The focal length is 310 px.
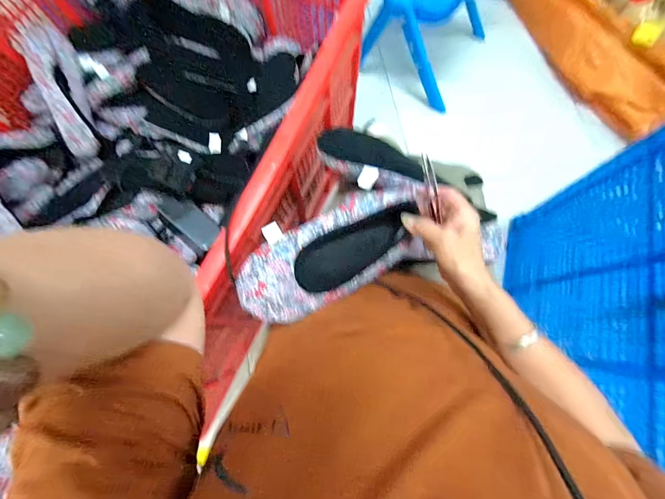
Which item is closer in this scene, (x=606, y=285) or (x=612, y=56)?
(x=606, y=285)

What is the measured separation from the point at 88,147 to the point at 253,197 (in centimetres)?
51.7

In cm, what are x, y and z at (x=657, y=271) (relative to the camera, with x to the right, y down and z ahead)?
(50.7, 3.5, 48.1)

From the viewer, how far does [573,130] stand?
1.15m

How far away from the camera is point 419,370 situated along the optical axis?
0.26 meters

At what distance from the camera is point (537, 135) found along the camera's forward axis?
1236mm

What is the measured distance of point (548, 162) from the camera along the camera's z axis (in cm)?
122.5

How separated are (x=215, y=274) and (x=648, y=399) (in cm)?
64.3

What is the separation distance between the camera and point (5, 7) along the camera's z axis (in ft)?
1.97

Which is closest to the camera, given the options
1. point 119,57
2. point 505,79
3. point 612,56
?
point 119,57

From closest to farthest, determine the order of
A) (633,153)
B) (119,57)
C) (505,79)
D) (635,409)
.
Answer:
(635,409), (633,153), (119,57), (505,79)

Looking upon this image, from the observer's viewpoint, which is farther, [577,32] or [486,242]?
[577,32]

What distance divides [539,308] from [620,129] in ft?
2.54

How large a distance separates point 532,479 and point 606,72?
1.39 metres

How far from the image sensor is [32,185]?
0.65m

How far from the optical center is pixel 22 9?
62.1 cm

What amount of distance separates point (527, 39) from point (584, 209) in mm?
895

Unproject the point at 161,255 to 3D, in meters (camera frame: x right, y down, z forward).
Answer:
(-0.103, 0.004, 0.186)

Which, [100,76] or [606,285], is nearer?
[606,285]

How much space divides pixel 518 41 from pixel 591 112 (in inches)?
15.27

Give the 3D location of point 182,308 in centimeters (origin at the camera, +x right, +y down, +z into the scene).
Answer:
(-10.1, 4.0, 20.8)

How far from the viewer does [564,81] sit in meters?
1.15

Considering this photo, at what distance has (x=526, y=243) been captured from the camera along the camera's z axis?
2.806ft
